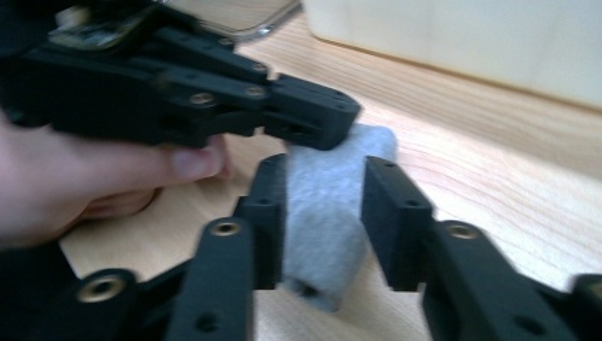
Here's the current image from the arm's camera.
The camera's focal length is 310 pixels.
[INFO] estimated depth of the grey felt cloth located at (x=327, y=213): 4 inches.
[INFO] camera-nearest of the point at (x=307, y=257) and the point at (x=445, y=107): The point at (x=307, y=257).
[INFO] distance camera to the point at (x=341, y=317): 5 inches.
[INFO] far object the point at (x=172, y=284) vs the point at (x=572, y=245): The point at (x=572, y=245).
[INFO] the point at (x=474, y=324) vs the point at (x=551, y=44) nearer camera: The point at (x=474, y=324).
